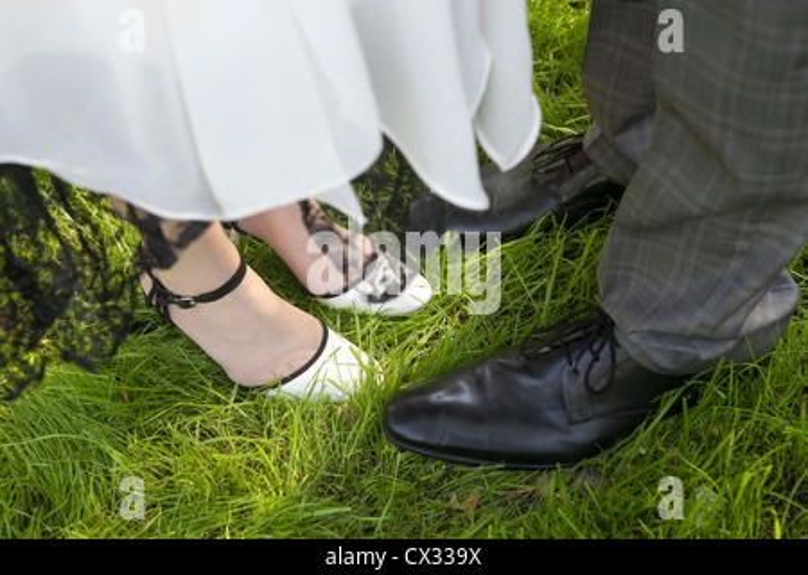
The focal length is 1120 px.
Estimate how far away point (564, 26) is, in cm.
120.8
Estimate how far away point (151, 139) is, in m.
0.646
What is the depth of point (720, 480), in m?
0.856
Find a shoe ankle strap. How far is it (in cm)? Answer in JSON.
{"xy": [187, 302], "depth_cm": 88.8}
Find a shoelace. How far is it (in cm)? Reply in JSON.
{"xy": [577, 342], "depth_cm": 88.7}
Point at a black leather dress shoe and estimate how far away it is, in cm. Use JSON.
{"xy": [530, 401], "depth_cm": 88.8}
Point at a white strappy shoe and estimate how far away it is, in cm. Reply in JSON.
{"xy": [306, 380], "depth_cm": 93.2}
